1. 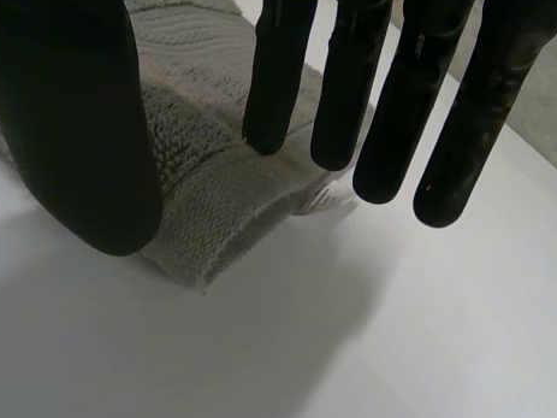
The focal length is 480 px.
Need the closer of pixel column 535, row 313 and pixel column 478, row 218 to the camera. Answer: Pixel column 535, row 313
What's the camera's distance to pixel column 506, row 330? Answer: 216 millimeters
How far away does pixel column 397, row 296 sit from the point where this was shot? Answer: 187 millimeters
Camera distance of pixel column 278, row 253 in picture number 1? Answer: 167 millimeters
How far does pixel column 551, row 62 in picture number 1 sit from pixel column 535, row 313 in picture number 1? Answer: 434 millimeters
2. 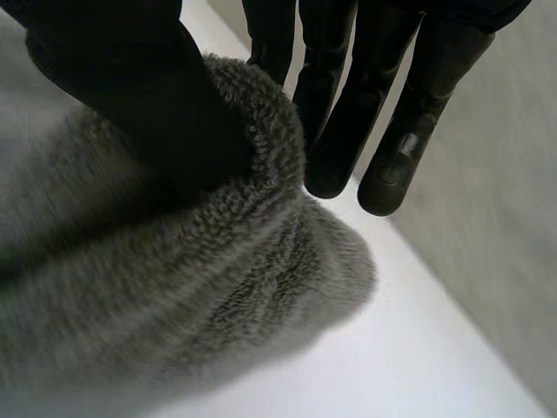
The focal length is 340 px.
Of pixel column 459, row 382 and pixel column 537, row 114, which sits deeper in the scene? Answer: Pixel column 537, row 114
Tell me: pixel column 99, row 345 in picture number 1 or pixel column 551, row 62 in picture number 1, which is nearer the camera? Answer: Pixel column 99, row 345 in picture number 1
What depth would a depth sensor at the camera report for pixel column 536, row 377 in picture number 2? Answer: 556 millimeters
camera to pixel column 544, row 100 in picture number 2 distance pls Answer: 523 millimeters
